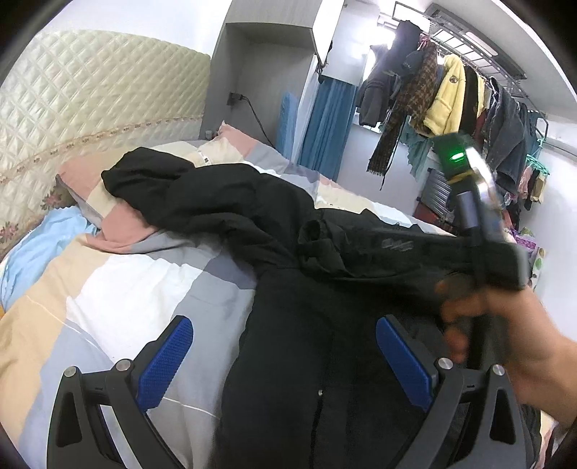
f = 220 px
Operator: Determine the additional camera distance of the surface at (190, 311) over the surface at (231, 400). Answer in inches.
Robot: Approximately 3.8 in
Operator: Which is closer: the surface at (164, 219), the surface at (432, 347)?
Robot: The surface at (432, 347)
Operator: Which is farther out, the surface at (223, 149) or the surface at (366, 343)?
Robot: The surface at (223, 149)
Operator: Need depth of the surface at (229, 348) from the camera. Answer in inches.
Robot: Approximately 8.5 in
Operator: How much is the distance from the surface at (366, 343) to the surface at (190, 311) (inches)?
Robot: Approximately 8.2 in
